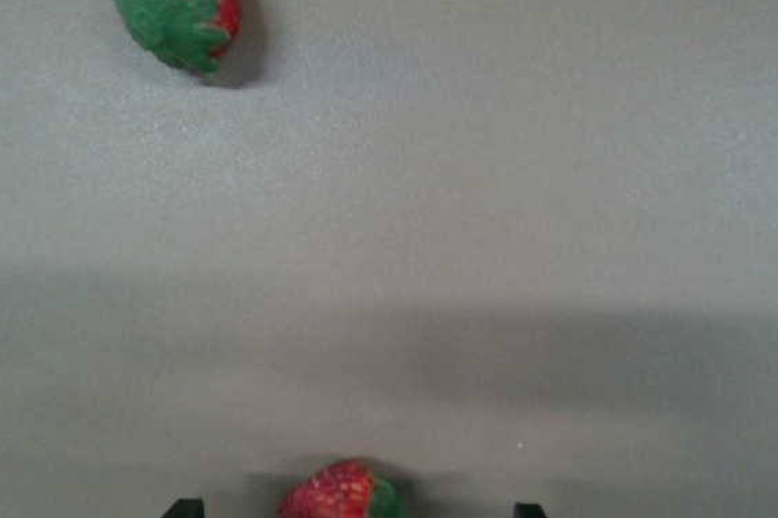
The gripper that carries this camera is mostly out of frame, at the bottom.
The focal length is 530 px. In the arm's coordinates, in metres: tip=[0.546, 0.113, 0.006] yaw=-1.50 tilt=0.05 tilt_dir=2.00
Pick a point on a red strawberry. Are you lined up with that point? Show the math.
Red strawberry: at (343, 517)
Going straight down, the gripper lands at: (364, 514)
Offset right in the picture ≈ -0.006 m
Offset up in the picture ≈ 0.002 m
Picture right, in the arm's axes = (cos(yaw), sin(yaw)) = (cos(-1.50), sin(-1.50)) = (0.071, -0.997)
Picture up, in the arm's axes = (-sin(yaw), cos(yaw)) = (0.997, 0.071)
Move = offset right * picture right + offset up * picture up = -0.006 * (0.071, -0.997) + 0.002 * (0.997, 0.071) = (0.002, 0.006) m
Goal = tip + move = (0.546, 0.113) + (0.002, 0.006) = (0.548, 0.119) m
Length of the move = sqrt(0.002^2 + 0.006^2) = 0.006 m
Lined up (within 0.02 m)? 0.006 < 0.02, so yes
